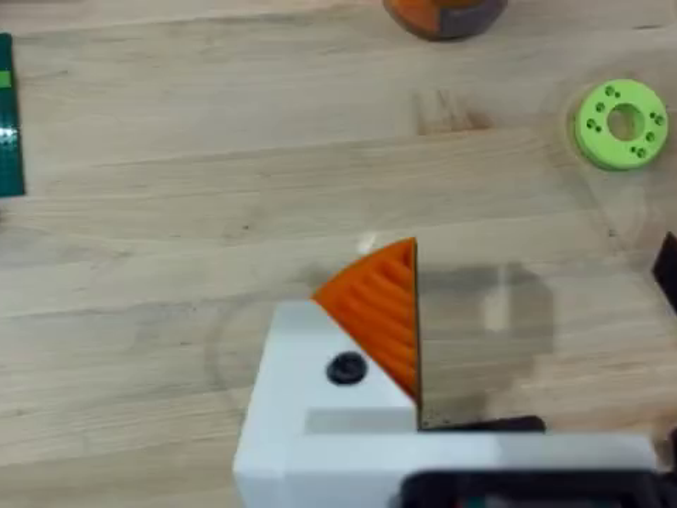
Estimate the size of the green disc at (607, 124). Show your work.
Real size ≈ 9.4 cm
Edge pixels: (574, 124), (667, 124)
Apparent size = 667 − 574 = 93 px
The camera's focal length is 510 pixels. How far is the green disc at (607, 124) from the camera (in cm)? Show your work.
Distance = focal length × real size / apparent size = 510 × 9.4 / 93 = 51.5 cm
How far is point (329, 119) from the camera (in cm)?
51.2
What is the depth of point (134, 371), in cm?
48.4
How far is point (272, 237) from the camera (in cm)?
50.1
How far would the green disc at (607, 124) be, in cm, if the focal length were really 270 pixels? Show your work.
Distance = focal length × real size / apparent size = 270 × 9.4 / 93 = 27.3 cm
